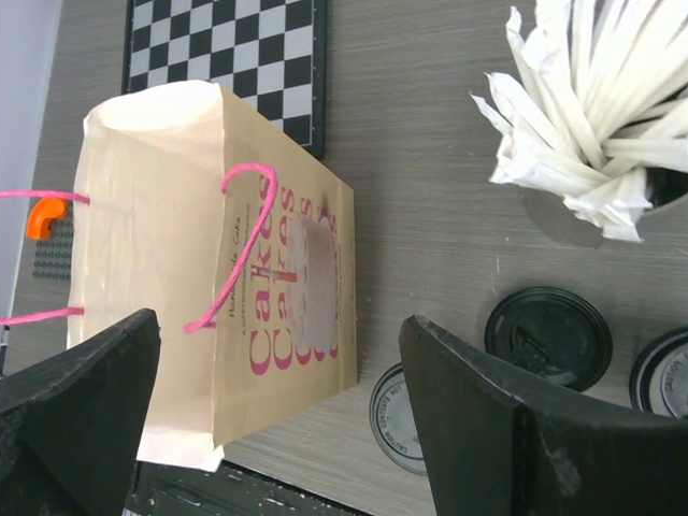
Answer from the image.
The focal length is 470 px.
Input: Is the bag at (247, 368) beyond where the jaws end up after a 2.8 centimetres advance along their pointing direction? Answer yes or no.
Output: Yes.
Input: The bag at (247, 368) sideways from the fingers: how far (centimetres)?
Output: With respect to the gripper tips, the lateral displacement of the bag at (247, 368) is 2.1 centimetres left.
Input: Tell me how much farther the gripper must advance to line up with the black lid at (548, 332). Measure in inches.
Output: Only counting the approach direction, the black lid at (548, 332) is forward of the fingertip plane by 4.8 inches.
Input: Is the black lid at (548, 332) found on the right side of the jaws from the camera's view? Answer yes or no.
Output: Yes.
